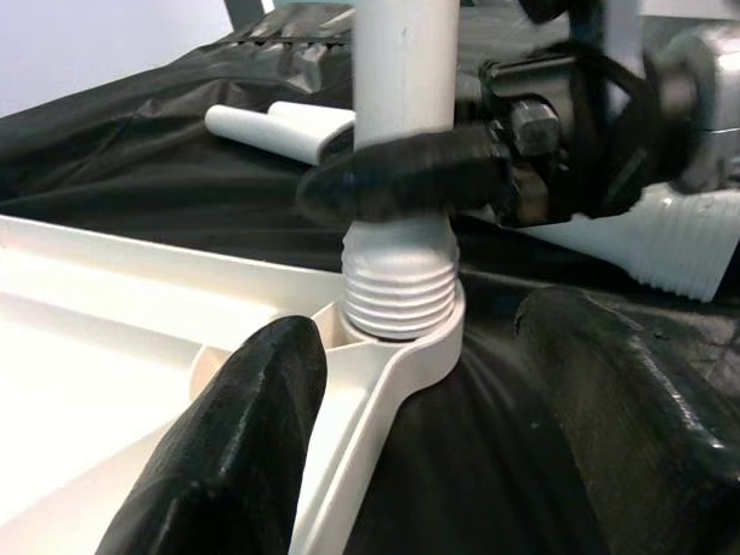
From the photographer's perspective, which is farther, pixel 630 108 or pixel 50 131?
pixel 50 131

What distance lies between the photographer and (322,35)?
47.1 centimetres

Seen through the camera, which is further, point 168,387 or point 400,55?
point 168,387

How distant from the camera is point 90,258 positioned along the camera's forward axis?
0.817 ft

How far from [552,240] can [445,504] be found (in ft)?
0.466

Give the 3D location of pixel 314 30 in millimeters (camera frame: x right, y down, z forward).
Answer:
(-55, -245, 486)

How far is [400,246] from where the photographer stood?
17.4 cm

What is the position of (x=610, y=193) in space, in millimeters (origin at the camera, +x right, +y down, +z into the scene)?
(80, -28, 162)

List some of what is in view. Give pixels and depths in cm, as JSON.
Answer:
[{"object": "corner socket", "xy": [399, 333], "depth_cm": 18.8}]

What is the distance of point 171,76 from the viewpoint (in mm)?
446

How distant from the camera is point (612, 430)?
69mm

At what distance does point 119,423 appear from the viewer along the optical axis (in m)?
0.195

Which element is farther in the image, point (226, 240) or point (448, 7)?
point (226, 240)

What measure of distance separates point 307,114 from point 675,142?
0.239m

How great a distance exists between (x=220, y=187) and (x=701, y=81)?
0.865ft

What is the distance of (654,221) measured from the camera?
0.690 feet

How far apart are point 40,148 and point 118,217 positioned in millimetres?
130

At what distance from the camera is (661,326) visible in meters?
0.210
